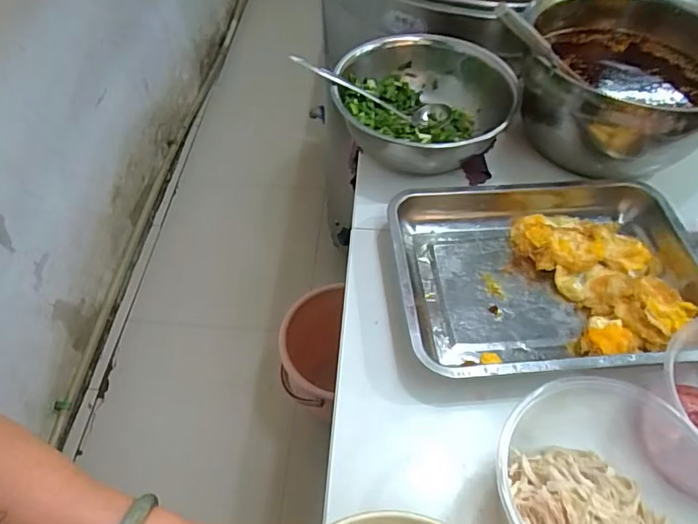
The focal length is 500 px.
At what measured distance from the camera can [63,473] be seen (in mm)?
313

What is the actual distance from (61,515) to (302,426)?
1012mm

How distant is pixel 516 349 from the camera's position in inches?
21.43

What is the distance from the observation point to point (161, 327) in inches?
58.35

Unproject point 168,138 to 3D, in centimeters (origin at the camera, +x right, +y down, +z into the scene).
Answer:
(-64.6, -43.3, 179.8)

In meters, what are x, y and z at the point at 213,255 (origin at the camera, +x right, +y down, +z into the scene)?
(-0.454, -0.015, 1.650)

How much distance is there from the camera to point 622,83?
72.8cm

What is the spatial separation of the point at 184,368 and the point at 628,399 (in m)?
1.22

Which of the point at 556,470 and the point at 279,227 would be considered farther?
the point at 279,227

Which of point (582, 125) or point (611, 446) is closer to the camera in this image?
point (611, 446)

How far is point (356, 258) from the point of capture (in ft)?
2.13

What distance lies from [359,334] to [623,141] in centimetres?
42.9

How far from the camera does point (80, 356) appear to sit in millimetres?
1307

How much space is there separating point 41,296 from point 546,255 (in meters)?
1.08

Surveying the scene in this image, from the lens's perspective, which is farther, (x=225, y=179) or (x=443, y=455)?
(x=225, y=179)

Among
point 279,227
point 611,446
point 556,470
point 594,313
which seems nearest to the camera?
point 556,470

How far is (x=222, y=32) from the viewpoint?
251.5 cm

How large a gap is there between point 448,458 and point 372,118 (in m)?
0.47

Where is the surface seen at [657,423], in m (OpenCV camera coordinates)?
(0.293, 0.155, 0.465)

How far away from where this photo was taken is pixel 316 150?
5.902 feet

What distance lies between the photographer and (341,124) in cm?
170.2

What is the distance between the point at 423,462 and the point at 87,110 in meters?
1.29

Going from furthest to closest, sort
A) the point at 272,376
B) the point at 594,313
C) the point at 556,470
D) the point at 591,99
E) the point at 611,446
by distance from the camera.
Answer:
the point at 272,376 > the point at 591,99 > the point at 594,313 > the point at 611,446 > the point at 556,470
